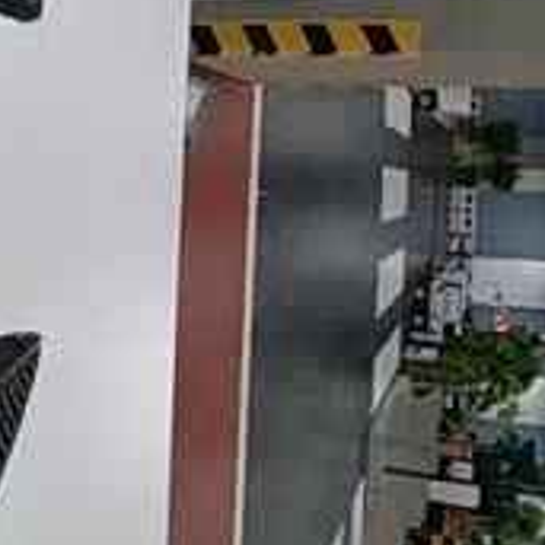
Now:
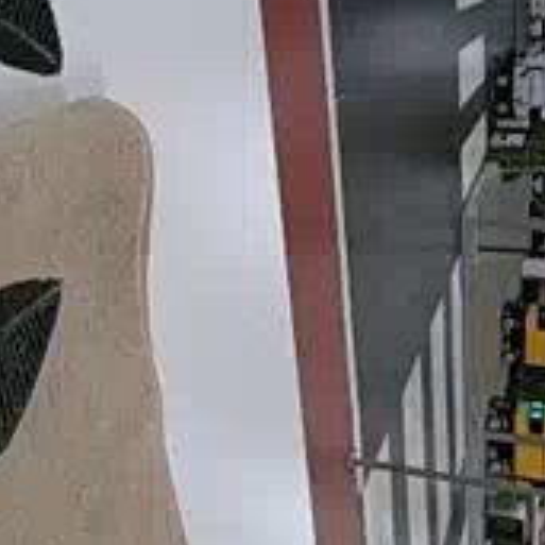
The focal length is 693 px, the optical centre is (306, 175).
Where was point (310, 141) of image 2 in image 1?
[221, 345]
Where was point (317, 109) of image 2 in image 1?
[232, 312]
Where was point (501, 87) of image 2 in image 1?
[418, 300]
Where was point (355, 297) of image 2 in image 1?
[248, 522]
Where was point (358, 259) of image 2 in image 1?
[256, 477]
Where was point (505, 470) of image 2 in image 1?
out of view
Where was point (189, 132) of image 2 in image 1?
[73, 438]
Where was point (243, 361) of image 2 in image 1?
out of view
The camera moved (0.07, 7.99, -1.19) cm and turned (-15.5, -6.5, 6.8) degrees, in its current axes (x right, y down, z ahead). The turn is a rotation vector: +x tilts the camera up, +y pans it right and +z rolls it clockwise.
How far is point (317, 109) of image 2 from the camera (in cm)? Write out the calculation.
In image 1: (232, 312)
Lens distortion: small
With the camera's turn undone = (232, 312) rotated by (15.5, 6.5, -6.8) degrees = (317, 126)
Disparity in y = 126 − 109 = 17 px
Pixels from centre = 126 − 175 = -49 px
Depth = (focal length × move down − pixels from centre × move ahead) ÷ disparity = (693 × 7.99 − (-49) × (-1.19)) ÷ 17 = (5537.07 − 58.31) ÷ 17 = 5478.76 ÷ 17 = 322.3 cm
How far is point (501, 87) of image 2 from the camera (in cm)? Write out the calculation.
In image 1: (418, 300)
Lens distortion: small
With the camera's turn undone = (418, 300) rotated by (15.5, 6.5, -6.8) degrees = (503, 93)
Disparity in y = 93 − 87 = 6 px, too small to triangulate
Estimated depth ≈ 963.2 cm
